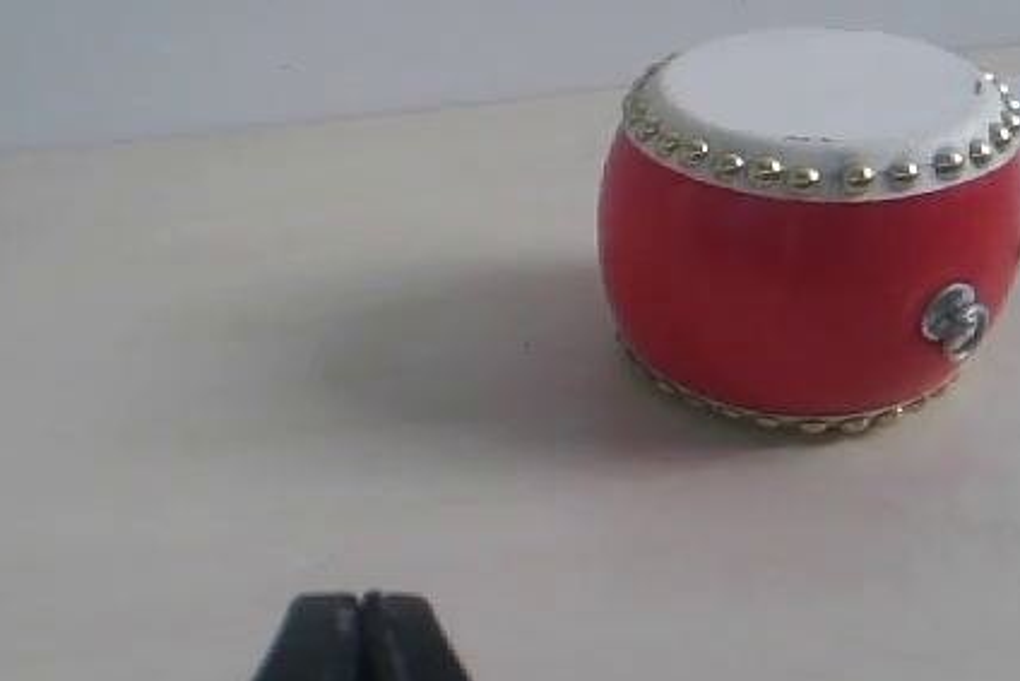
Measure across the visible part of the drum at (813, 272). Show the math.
Real size ≈ 13.6 cm
Edges: (813, 30), (813, 431)
Size in the image = 431 − 30 = 401 px
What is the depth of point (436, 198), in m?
0.575
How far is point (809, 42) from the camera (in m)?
0.403
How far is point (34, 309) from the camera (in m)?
0.528
